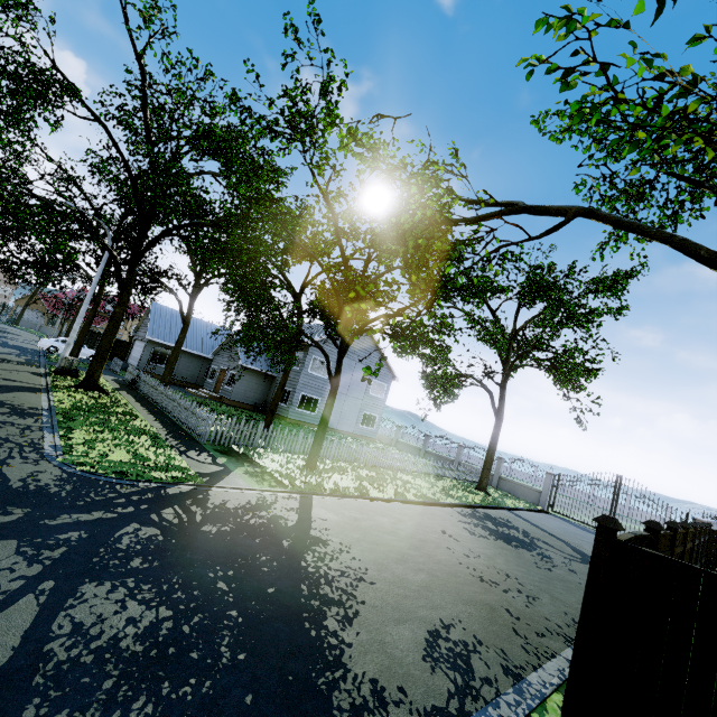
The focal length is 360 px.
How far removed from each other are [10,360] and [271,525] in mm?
20714

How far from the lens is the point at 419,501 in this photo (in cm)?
1428

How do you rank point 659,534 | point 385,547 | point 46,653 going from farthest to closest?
point 385,547
point 659,534
point 46,653

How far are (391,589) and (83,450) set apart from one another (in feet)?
24.3

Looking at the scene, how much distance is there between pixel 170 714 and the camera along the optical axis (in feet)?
9.52

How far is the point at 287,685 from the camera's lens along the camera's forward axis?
353cm

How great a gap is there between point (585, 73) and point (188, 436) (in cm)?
1407

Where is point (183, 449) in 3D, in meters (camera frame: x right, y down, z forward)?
(-5.43, 2.83, 11.11)

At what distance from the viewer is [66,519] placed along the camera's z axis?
5.31 m

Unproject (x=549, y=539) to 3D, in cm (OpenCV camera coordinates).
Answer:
(773, 732, 1450)

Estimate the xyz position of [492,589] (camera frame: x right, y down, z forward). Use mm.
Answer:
(2805, 4847, 7512)

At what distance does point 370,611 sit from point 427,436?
2674cm

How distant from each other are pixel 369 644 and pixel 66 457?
24.1ft

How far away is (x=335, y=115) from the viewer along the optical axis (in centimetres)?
814

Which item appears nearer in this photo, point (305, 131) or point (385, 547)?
point (385, 547)

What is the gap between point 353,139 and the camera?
10.1 meters

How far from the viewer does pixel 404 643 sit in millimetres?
4770

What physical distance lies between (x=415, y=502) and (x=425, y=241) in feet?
34.9

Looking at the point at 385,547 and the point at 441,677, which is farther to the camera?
the point at 385,547

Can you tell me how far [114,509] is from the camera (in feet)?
19.9

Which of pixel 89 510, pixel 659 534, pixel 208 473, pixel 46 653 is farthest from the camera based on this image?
pixel 208 473

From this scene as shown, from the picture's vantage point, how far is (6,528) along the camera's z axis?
467cm

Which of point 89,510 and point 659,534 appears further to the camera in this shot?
point 659,534
